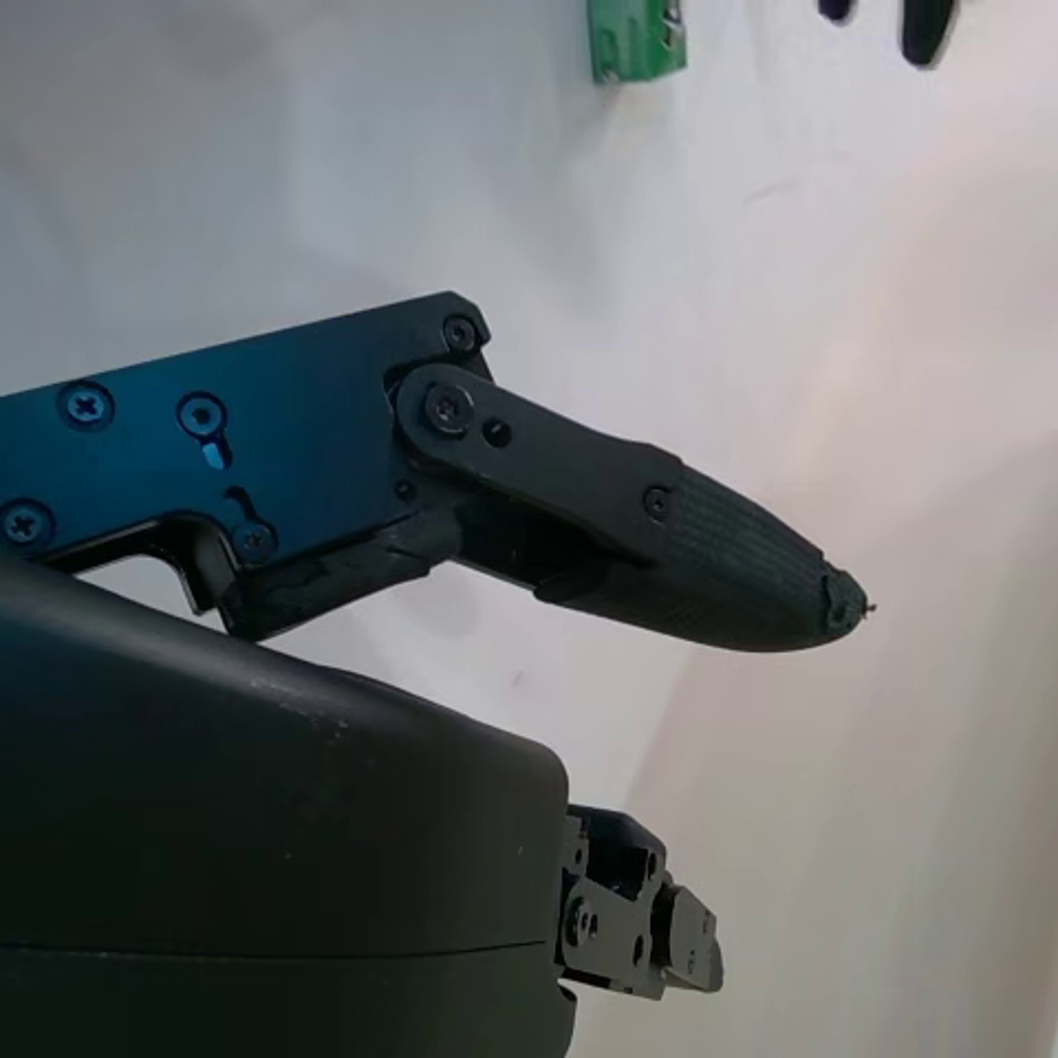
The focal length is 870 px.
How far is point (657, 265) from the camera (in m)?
0.470
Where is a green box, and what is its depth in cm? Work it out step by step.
Pixel: (635, 34)
Opposite edges: (590, 42), (685, 37)
Span in pixels = sqrt((685 - 590)^2 + (42 - 37)^2) = 95 px
True span: about 4.1 cm
Distance = focal length * true span / span in pixels = 870 * 4.1 / 95 = 37.5 cm
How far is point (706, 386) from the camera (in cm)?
55.5
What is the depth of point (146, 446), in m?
0.074
